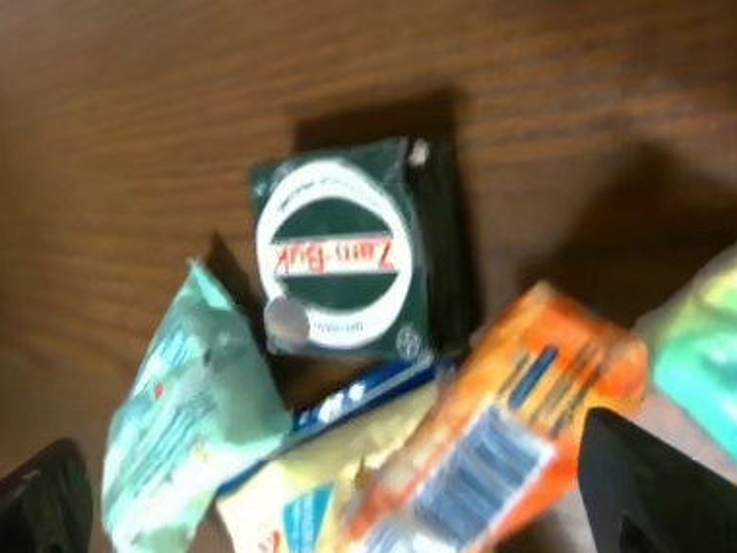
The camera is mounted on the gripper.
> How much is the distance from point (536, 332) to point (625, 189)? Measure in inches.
2.2 in
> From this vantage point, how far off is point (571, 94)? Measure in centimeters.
16.5 cm
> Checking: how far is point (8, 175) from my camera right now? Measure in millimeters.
331 mm
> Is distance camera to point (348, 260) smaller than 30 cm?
Yes
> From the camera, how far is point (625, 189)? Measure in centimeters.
16.2 cm
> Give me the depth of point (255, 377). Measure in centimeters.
22.2 cm
